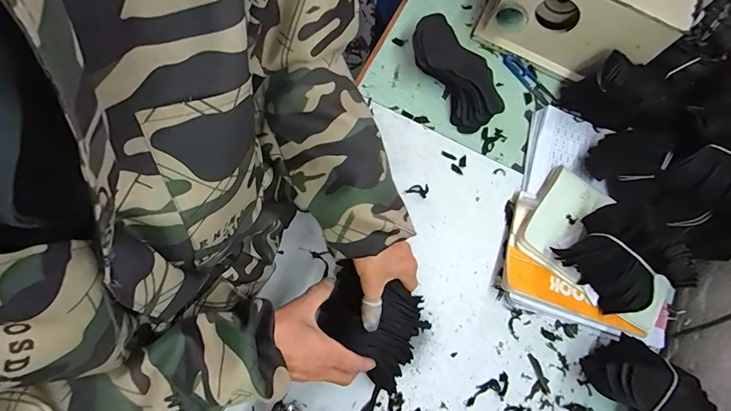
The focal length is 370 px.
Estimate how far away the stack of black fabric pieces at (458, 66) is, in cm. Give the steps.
Endpoints: (422, 16), (487, 124)
Real span ≈ 18.7 cm
Span in pixels = √((487 - 422)² + (124 - 16)²) = 126 px
Depth = focal length × real span / span in pixels = 370 × 18.7 / 126 = 54.9 cm
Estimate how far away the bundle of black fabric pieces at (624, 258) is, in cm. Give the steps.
Endpoints: (608, 204), (683, 287)
Real span ≈ 13.8 cm
Span in pixels = √((683 - 608)² + (287 - 204)²) = 112 px
Depth = focal length × real span / span in pixels = 370 × 13.8 / 112 = 45.6 cm
